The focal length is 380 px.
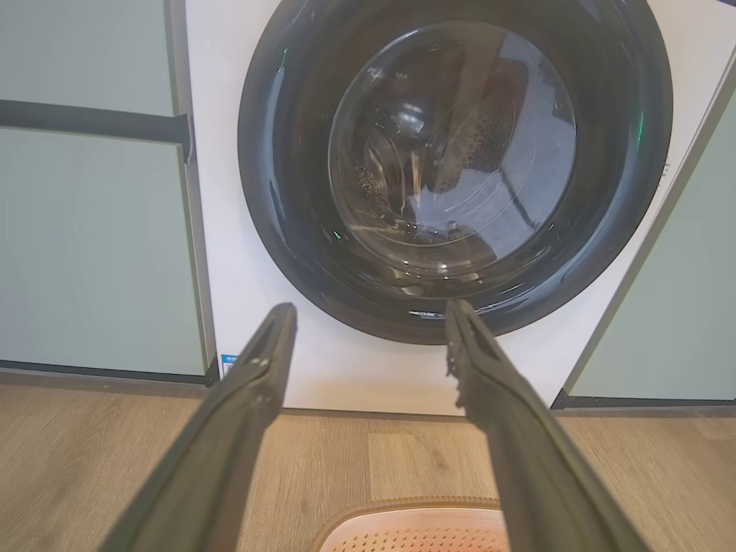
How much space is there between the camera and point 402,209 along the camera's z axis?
0.51m

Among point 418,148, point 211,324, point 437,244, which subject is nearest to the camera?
point 418,148

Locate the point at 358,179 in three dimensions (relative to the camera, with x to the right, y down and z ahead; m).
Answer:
(-0.012, -0.123, 0.478)

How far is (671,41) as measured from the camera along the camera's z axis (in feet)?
1.28

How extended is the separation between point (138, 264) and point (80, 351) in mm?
218

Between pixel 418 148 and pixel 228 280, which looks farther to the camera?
pixel 228 280

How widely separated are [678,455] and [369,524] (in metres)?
0.70

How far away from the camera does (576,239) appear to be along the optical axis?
18.86 inches

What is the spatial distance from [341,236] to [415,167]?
132mm

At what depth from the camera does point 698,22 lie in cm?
38.1

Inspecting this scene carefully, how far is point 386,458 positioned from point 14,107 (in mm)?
703

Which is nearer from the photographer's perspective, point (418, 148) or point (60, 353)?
point (418, 148)

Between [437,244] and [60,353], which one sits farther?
[60,353]

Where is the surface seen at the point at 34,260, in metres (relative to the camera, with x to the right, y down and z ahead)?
(-0.460, -0.022, 0.518)

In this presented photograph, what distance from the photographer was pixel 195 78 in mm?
396

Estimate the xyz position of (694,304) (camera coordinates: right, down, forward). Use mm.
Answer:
(560, 50, 611)

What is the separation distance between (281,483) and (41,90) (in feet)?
1.99

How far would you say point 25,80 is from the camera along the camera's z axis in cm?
39.6

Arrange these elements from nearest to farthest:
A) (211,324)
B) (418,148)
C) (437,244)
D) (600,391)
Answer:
(418,148)
(437,244)
(211,324)
(600,391)

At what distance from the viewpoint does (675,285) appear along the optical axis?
0.59 metres

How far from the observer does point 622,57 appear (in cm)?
37.1

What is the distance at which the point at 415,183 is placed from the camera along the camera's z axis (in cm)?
49.2

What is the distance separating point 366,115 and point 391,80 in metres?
0.05
